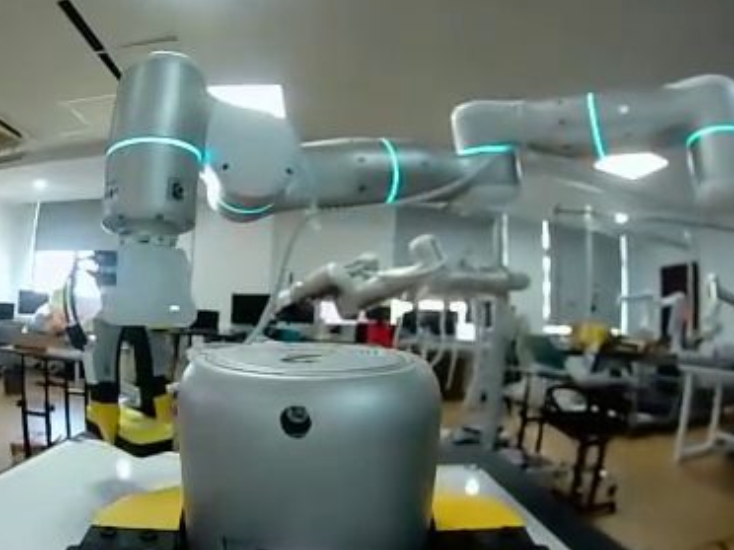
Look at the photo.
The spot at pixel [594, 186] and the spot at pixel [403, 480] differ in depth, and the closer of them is the spot at pixel [403, 480].
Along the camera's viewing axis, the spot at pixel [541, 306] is 4.7 metres out.
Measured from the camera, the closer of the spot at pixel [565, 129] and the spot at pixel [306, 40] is the spot at pixel [565, 129].
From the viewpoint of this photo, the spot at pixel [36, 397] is 2.8 metres away.
